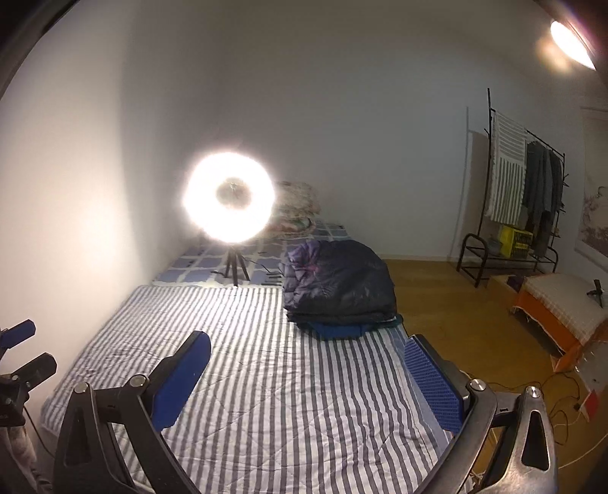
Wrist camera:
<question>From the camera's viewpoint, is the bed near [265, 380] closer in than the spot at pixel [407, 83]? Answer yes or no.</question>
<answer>Yes.</answer>
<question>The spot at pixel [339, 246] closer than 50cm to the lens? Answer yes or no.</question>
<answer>No.</answer>
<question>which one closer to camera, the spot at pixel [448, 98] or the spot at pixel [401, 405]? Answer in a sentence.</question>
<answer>Between the spot at pixel [448, 98] and the spot at pixel [401, 405], the lens is nearest to the spot at pixel [401, 405].</answer>
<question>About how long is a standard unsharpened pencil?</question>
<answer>About 19 cm (7.5 inches)</answer>
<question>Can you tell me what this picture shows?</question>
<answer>A robot gripper's view of a plain room with a striped sheet on a bed, a dark padded bundle, a glowing ring light and a clothes rack.</answer>
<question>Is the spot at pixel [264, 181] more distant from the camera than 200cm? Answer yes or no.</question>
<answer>No.</answer>
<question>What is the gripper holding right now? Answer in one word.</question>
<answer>Nothing</answer>
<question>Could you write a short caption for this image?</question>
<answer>A gripper reaches out over a striped bed in a sparsely furnished room.</answer>
